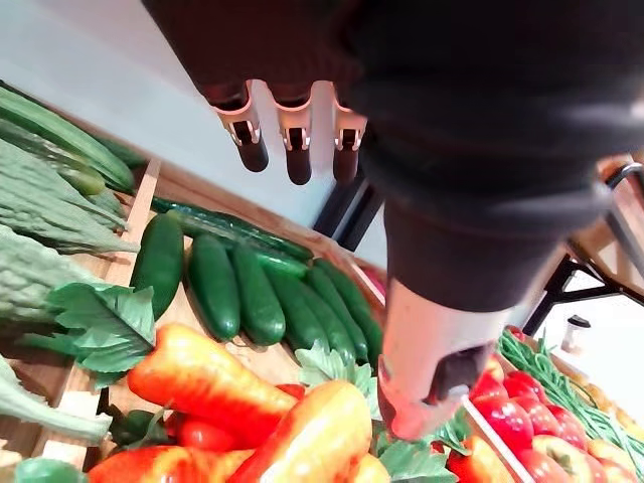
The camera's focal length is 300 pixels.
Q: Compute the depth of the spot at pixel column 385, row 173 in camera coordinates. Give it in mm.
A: 64
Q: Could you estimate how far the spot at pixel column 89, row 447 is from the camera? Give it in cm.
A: 13.6
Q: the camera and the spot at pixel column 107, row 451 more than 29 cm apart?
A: No
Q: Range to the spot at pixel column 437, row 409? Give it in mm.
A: 91
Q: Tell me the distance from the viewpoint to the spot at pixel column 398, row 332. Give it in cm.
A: 8.6
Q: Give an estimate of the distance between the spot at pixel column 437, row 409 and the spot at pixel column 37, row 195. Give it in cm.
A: 24.6
